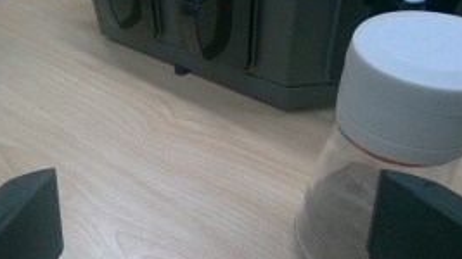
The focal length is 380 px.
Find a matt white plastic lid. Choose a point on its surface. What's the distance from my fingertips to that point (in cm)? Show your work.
Where the fingertips would meet: pixel (210, 185), depth ≈ 11.2 cm
Matt white plastic lid: pixel (435, 73), depth ≈ 12.7 cm
Ahead = object depth - fingertip depth = 12.7 - 11.2 = 1.5 cm
Right of the fingertips ≈ 7.8 cm
Down from the fingertips ≈ -3.7 cm
Distance = √(ahead² + right² + down²) = √(1.5² + 7.8² + (-3.7)²) = 8.8 cm
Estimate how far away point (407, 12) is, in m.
0.16
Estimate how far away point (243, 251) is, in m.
0.24
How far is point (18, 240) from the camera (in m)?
0.07
